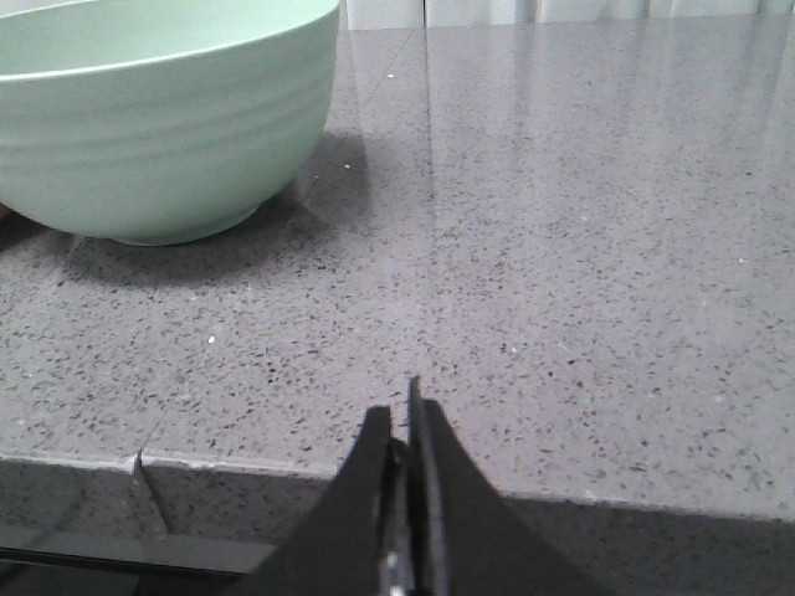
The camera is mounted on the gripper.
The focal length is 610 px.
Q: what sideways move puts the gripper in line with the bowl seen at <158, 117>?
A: My estimate is 8.9 cm to the left.
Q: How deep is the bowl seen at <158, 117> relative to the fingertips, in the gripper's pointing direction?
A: Something like 13.1 cm.
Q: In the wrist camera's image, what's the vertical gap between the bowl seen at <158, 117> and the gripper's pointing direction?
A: Target offset 4.9 cm up.
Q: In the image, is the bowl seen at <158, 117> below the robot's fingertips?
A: No.
